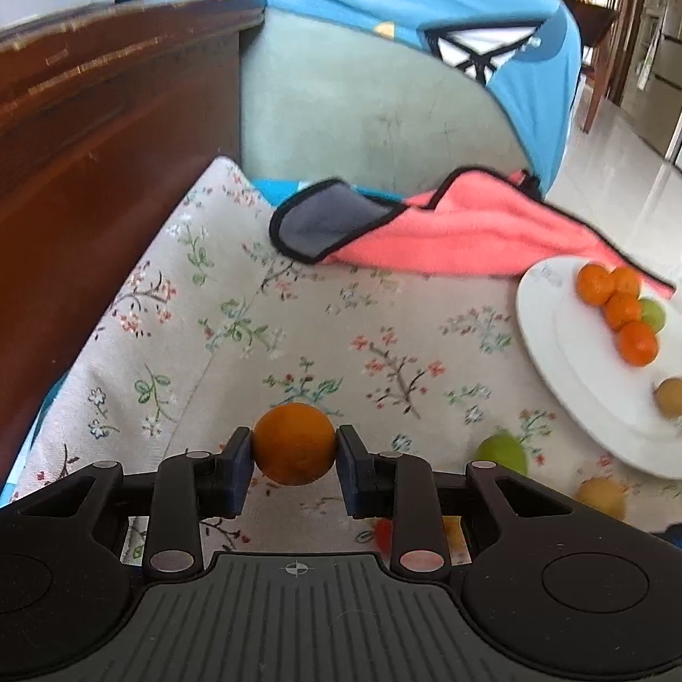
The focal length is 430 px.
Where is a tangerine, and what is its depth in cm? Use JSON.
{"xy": [594, 280], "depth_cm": 26.2}
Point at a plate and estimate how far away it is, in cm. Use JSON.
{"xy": [606, 394], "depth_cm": 21.6}
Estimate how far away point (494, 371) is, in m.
0.233
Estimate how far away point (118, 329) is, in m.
0.195
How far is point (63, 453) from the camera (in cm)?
15.2
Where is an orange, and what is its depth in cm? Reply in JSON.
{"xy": [292, 438], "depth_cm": 13.2}
